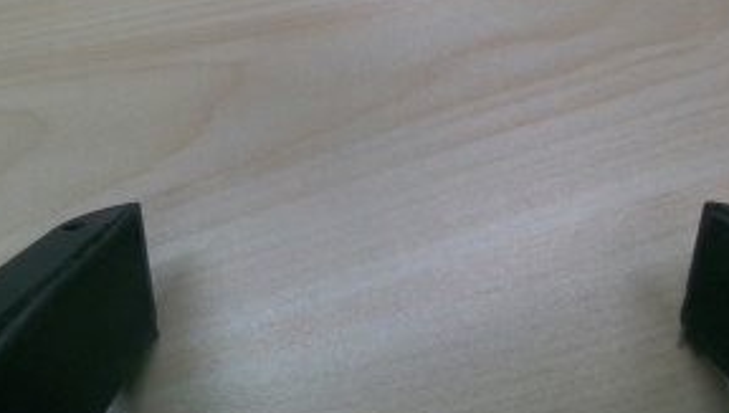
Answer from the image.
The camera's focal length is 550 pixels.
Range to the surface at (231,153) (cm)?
11.4 centimeters.
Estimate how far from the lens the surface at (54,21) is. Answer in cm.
12.9 centimeters.
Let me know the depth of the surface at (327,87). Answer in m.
0.121 meters.
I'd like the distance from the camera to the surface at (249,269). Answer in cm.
10.3 centimeters.
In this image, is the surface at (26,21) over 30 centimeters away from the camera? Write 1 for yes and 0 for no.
0
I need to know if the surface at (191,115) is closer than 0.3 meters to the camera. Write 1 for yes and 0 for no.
1
